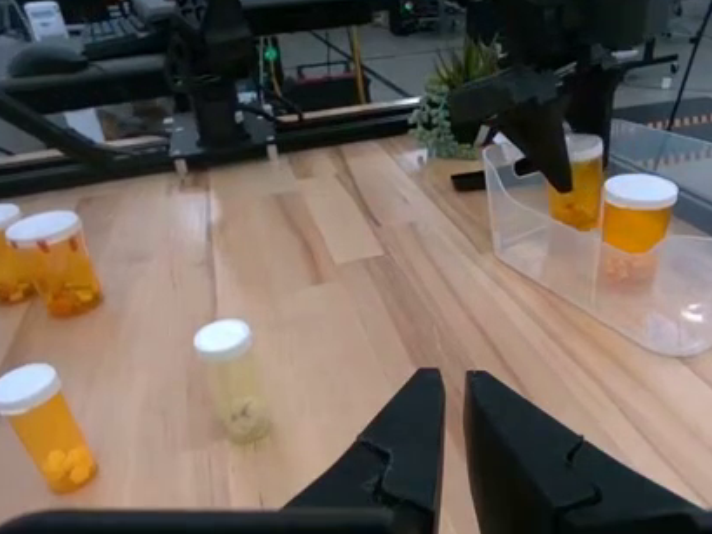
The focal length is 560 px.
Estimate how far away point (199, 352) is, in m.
0.270
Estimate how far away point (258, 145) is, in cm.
69.2
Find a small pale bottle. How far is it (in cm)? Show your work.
Location: (225, 340)
Edge pixels: (211, 389), (257, 373)
Apparent size = sqrt((257 - 211)^2 + (389 - 373)^2) = 49 px
True size ≈ 2.4 cm
Distance = focal length * true size / apparent size = 560 * 2.4 / 49 = 27.4 cm
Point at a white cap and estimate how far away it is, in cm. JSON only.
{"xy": [28, 387], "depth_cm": 24.9}
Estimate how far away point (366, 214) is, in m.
0.544
